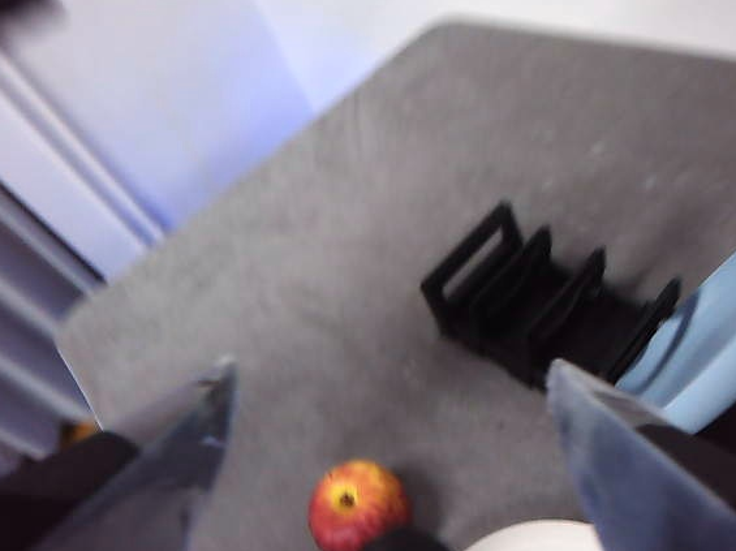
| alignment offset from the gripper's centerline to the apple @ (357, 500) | Left 2.7cm; down 23.6cm. |
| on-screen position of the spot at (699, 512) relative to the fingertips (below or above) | Below. |
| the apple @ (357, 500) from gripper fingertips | 31.9cm. |
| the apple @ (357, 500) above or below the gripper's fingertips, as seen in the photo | Below. |
